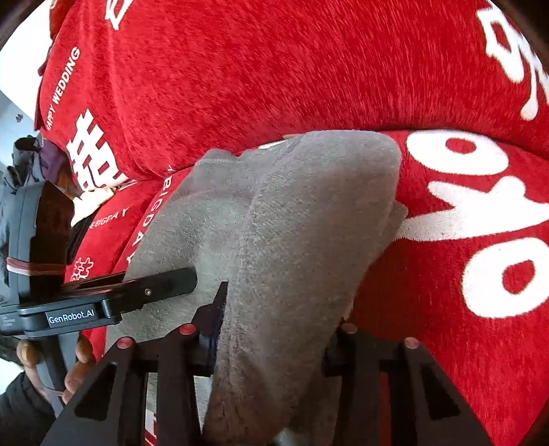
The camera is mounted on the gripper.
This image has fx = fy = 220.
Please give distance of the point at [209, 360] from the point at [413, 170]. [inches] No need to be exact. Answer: Approximately 8 inches.
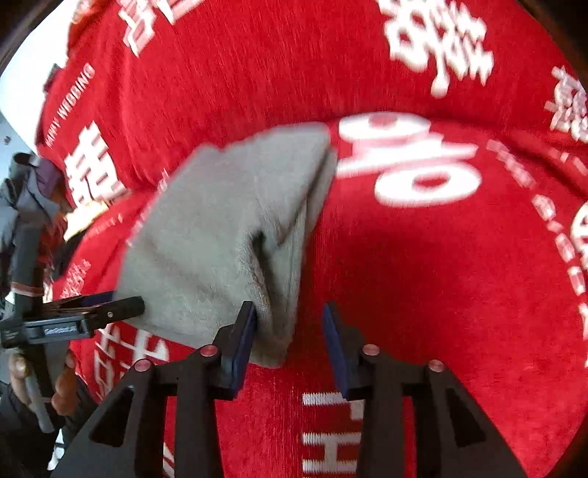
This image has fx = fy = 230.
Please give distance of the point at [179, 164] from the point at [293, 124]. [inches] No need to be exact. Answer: Approximately 10 inches.
